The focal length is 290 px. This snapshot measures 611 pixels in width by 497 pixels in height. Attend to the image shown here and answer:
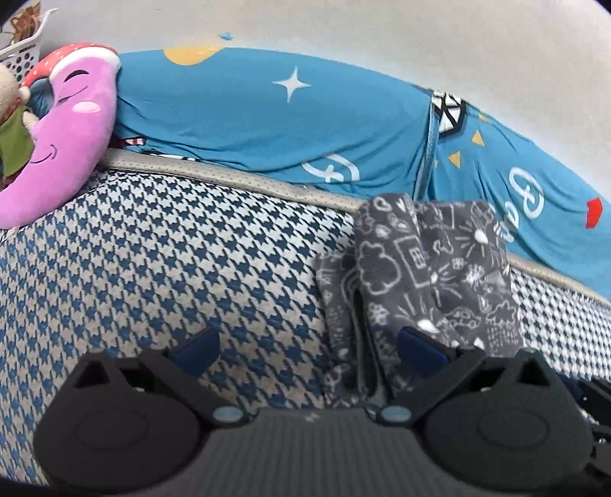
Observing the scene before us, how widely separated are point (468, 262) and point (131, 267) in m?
0.327

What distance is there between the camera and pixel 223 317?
23.6 centimetres

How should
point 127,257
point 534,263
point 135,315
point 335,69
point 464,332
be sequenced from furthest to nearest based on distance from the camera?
1. point 534,263
2. point 335,69
3. point 127,257
4. point 135,315
5. point 464,332

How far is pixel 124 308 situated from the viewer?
219mm

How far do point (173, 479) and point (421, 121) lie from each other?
0.380 meters

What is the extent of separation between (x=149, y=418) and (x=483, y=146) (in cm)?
41.3

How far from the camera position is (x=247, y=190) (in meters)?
0.359

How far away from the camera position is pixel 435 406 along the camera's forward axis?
0.189 feet

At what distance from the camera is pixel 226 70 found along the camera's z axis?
1.019ft

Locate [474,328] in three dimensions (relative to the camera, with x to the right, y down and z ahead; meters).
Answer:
(0.130, 0.053, 0.196)

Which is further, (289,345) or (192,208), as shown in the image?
(192,208)

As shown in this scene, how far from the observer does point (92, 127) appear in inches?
9.88

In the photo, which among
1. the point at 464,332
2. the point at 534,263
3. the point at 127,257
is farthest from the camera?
the point at 534,263

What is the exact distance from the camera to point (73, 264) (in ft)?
0.758

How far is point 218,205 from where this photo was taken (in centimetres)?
32.3

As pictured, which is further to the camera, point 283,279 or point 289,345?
point 283,279

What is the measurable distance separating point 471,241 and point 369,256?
0.413 feet

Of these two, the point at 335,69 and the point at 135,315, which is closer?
the point at 135,315

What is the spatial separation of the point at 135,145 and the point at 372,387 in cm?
46.4

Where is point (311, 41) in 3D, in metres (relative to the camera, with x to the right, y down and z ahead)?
(0.000, -0.331, 0.330)

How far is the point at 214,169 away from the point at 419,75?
329 mm

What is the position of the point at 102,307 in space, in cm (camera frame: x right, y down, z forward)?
(-19.8, 4.2, 21.3)

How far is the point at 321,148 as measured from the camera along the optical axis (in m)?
0.343
